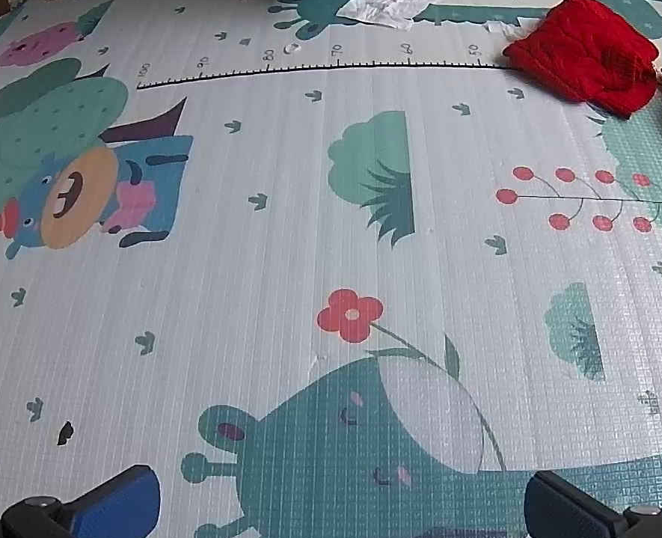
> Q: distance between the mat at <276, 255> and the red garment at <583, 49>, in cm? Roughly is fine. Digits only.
51
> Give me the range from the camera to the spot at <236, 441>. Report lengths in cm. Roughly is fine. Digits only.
45
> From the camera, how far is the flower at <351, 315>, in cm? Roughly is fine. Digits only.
52
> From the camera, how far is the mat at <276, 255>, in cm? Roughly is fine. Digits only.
57
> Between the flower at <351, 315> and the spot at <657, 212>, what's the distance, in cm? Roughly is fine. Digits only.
38
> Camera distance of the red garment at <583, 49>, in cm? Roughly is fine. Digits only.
67
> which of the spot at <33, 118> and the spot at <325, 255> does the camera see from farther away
spot at <33, 118>
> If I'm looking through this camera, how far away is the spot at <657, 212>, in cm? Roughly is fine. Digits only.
57
